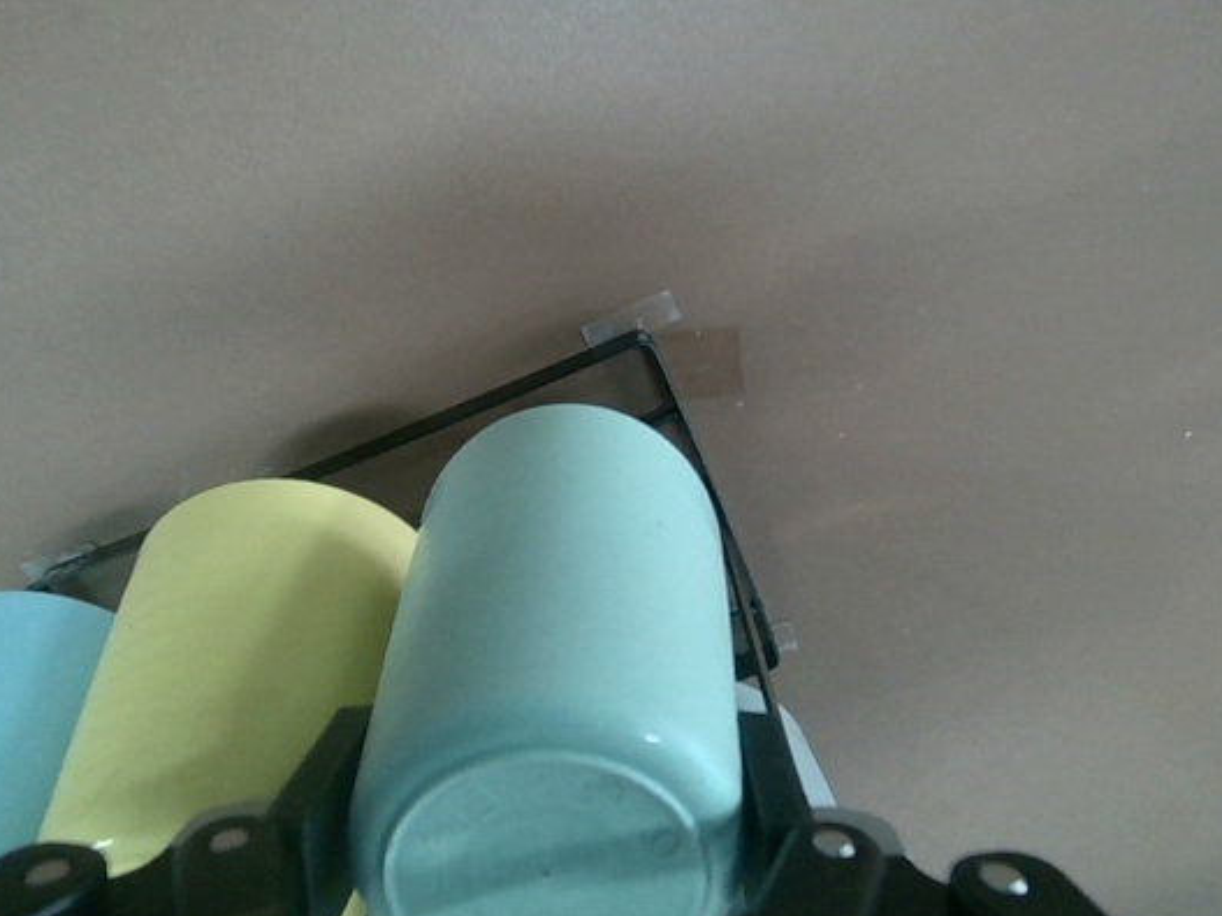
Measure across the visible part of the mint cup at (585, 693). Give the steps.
Actual size ~ 5.6 cm
Edges: (376, 693), (733, 693)
Apparent size = 733 - 376 = 357 px
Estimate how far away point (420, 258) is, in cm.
27.2
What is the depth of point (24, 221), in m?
0.26
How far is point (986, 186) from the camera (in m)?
0.27
